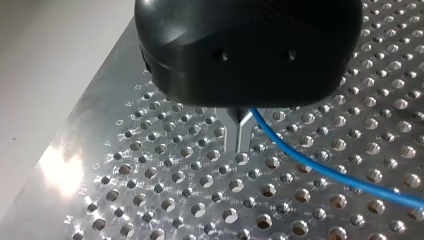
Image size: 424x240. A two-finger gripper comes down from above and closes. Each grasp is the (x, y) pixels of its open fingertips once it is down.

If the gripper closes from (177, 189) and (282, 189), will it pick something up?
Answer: No

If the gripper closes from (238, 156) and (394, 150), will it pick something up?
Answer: Yes

